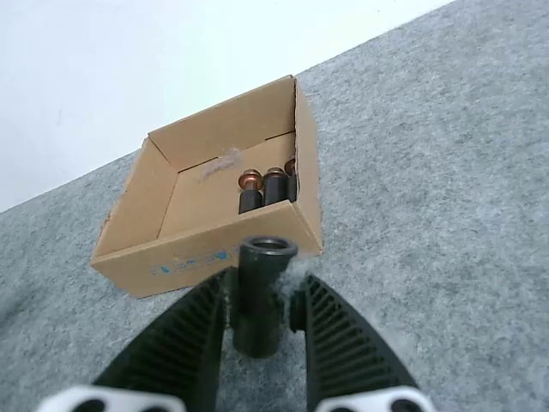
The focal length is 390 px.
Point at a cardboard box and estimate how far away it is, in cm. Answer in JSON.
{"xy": [184, 219], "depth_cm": 33.1}
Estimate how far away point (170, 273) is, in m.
0.259
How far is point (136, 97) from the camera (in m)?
0.432
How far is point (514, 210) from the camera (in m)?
0.201
